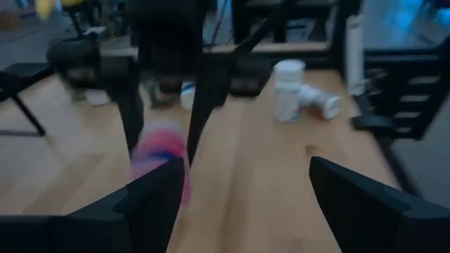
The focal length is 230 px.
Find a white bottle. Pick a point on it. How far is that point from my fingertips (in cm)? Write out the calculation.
Where the fingertips would meet: pixel (247, 168), depth ≈ 11.0 cm
White bottle: pixel (290, 67), depth ≈ 31.8 cm
Forward = object depth − fingertip depth = 31.8 − 11.0 = 20.8 cm
Right of the fingertips ≈ 7.8 cm
Down from the fingertips ≈ -10.4 cm
Straight-line distance = √(forward² + right² + down²) = √(20.8² + 7.8² + (-10.4)²) = 24.5 cm
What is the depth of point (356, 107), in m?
0.38
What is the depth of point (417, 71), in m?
0.45
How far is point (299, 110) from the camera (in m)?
0.38
